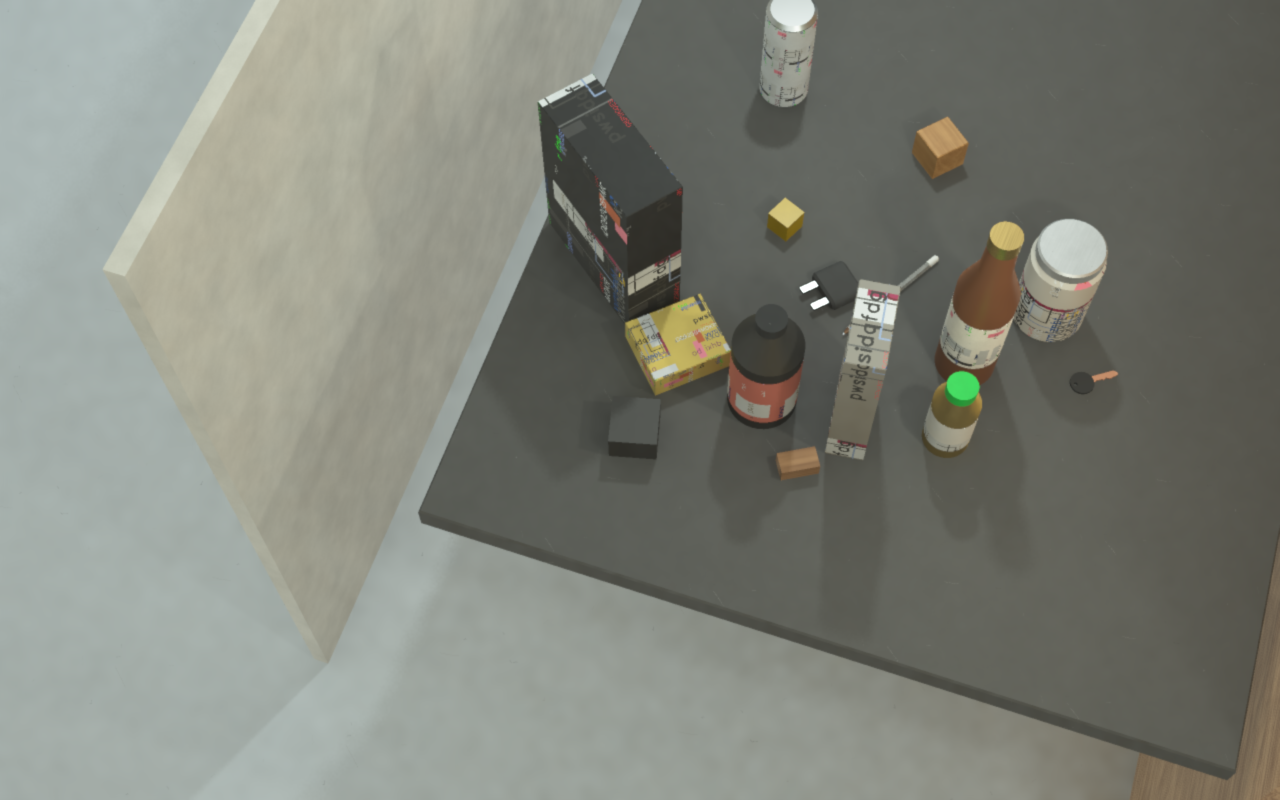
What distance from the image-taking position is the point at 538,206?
99.97 inches

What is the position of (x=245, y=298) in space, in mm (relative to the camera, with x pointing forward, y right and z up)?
(1607, -372, 96)

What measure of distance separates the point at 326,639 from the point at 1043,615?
982 mm

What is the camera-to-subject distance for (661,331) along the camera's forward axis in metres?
1.690

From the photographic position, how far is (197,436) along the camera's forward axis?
162.9 cm

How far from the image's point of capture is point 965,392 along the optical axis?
1.571 m

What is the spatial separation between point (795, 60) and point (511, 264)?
0.811 metres

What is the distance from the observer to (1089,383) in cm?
169.2

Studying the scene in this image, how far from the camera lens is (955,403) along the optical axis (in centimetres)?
157.6

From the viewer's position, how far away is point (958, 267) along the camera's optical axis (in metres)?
1.758

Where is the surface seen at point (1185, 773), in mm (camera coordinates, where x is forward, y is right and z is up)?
(1858, 595, -407)

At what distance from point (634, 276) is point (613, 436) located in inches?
6.12

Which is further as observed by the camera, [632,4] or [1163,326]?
[632,4]

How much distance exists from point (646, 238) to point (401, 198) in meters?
0.466

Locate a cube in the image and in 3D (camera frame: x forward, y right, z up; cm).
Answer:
(785, 219), at (175.5, 15.0, 18.6)

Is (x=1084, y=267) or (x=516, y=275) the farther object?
(x=516, y=275)

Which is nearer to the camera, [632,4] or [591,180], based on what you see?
[591,180]

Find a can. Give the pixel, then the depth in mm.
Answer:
[787,51], 1765 mm

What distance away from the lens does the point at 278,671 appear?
7.251 ft
